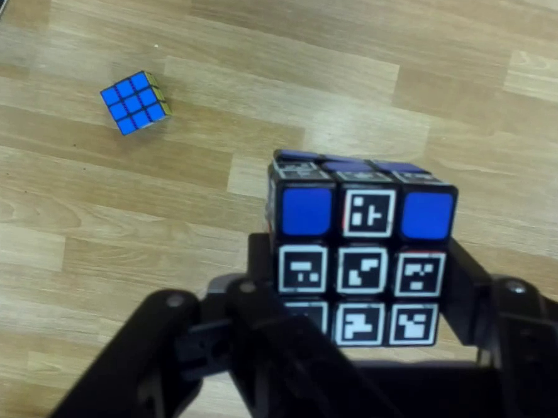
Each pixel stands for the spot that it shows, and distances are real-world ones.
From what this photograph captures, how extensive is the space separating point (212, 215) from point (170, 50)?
0.375ft

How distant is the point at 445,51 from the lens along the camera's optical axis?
0.31 meters

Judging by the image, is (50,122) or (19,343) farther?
(19,343)

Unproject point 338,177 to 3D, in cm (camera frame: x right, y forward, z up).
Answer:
(1.9, 14.7, 1.0)

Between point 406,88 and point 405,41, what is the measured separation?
1.20 inches

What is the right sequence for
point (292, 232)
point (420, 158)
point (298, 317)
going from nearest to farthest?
point (298, 317)
point (292, 232)
point (420, 158)

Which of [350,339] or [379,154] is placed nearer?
[350,339]

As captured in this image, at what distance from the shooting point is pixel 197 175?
0.32 metres

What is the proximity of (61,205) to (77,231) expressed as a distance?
21 mm

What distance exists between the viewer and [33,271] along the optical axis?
32.4 cm

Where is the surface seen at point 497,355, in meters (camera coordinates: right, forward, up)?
(0.043, 0.093, -0.029)

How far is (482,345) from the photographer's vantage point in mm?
127

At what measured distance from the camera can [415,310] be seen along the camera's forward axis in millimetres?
153

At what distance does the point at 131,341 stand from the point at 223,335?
2.5 cm

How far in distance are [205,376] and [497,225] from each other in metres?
0.29

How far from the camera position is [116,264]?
1.078 feet

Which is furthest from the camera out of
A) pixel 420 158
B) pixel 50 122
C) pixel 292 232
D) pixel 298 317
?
pixel 420 158

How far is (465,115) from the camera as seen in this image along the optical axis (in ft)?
1.06

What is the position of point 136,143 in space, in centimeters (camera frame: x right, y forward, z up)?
(-9.7, 31.0, 4.5)

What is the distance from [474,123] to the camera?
32.4 cm

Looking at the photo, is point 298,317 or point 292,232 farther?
point 292,232

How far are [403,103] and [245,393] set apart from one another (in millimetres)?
253

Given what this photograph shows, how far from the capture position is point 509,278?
12.9 centimetres
